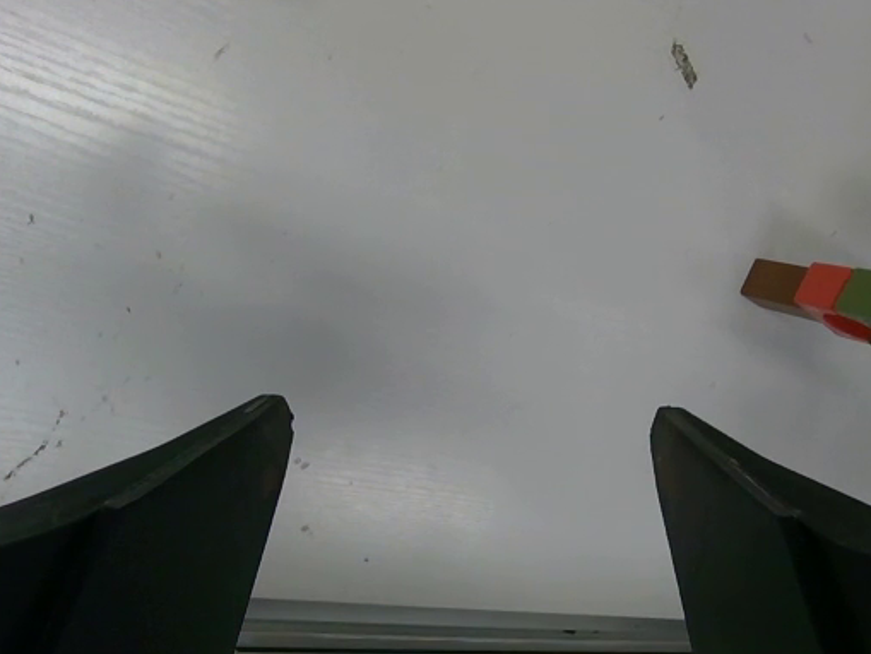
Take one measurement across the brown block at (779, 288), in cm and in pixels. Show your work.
Physical size ≈ 3.3 cm
Edge pixels: (773, 310), (786, 264)
Size in the image = √((786 − 773)² + (310 − 264)²) = 48 px
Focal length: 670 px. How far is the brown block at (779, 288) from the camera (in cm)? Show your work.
Depth = focal length × physical size ÷ size in the image = 670 × 3.3 ÷ 48 = 46.1 cm
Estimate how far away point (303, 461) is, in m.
0.372
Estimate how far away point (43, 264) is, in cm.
29.3
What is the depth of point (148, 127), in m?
0.299
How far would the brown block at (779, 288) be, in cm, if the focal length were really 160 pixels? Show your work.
Depth = focal length × physical size ÷ size in the image = 160 × 3.3 ÷ 48 = 11.0 cm
